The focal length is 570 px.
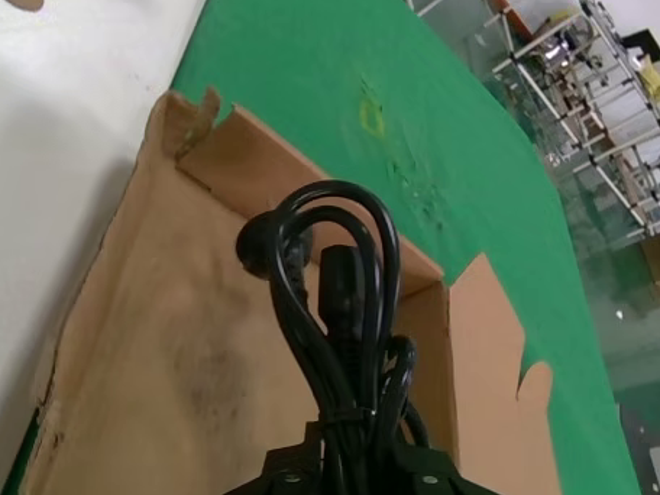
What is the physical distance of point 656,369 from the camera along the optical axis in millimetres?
3744

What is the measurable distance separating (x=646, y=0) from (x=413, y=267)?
5.285 m

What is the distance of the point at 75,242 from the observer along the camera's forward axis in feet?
0.822

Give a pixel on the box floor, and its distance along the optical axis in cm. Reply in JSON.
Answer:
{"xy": [161, 394], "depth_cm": 24.2}

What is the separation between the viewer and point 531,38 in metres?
4.744

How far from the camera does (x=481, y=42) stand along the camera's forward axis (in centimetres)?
429.1

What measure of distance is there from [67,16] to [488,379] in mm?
339

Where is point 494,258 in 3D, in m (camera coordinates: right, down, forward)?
(0.165, 0.011, 0.576)

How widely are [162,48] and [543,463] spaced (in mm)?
422

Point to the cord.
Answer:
(330, 285)

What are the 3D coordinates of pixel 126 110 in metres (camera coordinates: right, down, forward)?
(-0.111, -0.075, 0.306)

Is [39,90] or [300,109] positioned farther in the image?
[300,109]

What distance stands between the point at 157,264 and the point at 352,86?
30.3 cm

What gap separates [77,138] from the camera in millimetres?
274

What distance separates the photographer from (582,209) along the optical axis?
4248 millimetres

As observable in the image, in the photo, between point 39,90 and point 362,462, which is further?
point 39,90

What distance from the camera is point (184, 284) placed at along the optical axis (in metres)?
0.275

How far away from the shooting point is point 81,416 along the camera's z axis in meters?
0.213

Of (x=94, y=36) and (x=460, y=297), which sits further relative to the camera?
(x=460, y=297)
